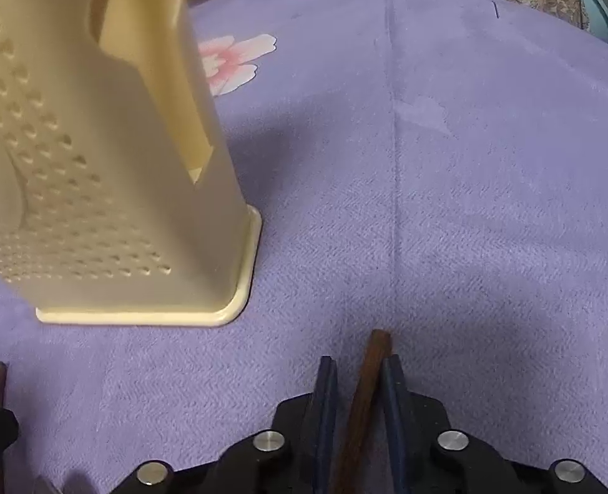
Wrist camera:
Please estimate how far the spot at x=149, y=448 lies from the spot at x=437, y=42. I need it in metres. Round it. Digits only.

0.32

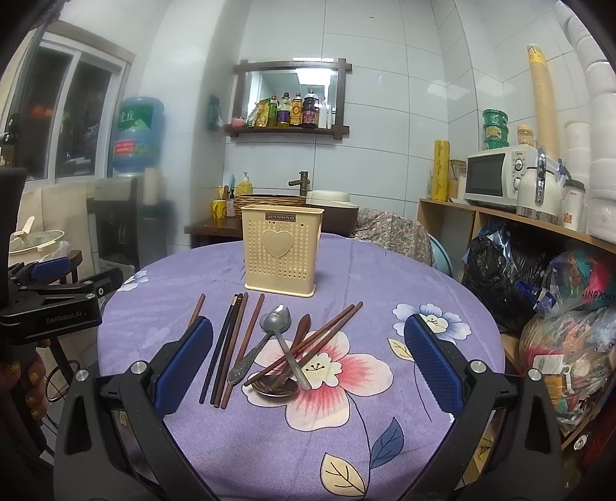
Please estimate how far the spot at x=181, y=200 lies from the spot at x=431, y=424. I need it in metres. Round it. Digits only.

1.27

